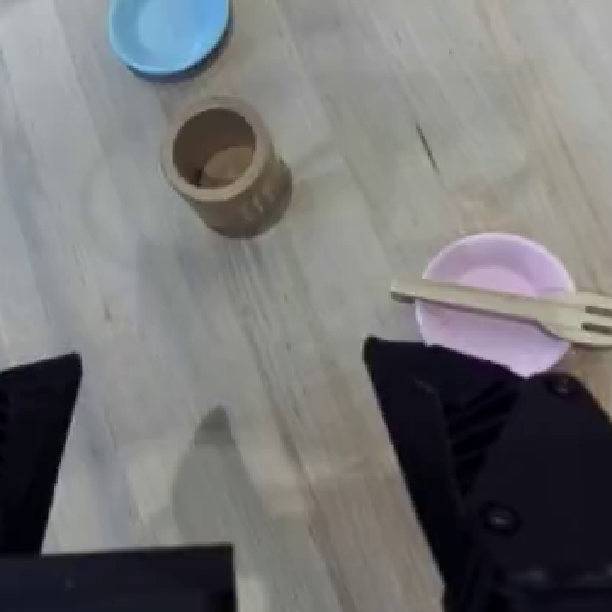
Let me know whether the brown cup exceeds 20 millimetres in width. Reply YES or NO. YES
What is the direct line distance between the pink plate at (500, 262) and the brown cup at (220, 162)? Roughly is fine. approximately 163 millimetres
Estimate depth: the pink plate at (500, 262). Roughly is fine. approximately 329 millimetres
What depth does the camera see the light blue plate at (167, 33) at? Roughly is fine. approximately 395 millimetres
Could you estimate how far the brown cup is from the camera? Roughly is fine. approximately 359 millimetres
